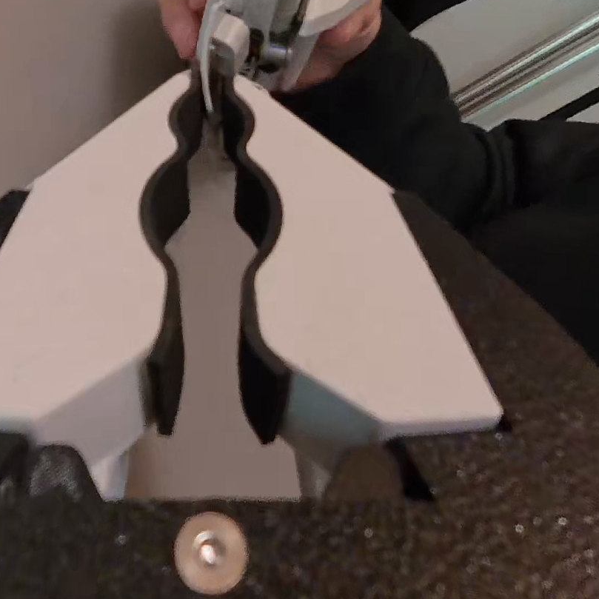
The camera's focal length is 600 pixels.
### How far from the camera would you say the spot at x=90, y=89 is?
Approximately 23.1 cm.

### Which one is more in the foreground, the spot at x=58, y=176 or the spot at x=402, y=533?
the spot at x=402, y=533

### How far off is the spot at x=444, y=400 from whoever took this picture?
Somewhere near 7.4 cm.

